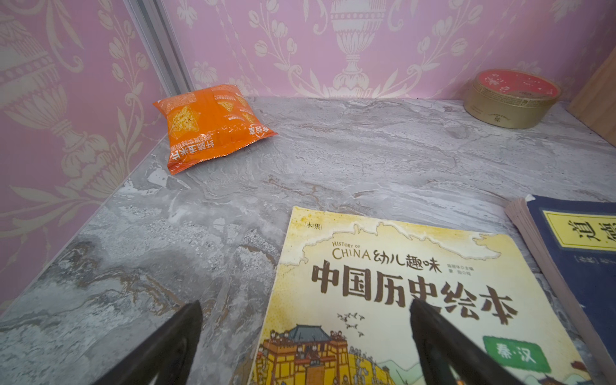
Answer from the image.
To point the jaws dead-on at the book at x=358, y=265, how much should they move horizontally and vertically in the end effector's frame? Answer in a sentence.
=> It's 42 mm to the right and 41 mm down in the gripper's frame.
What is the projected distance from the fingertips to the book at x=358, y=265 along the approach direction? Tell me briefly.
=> Around 66 mm forward.
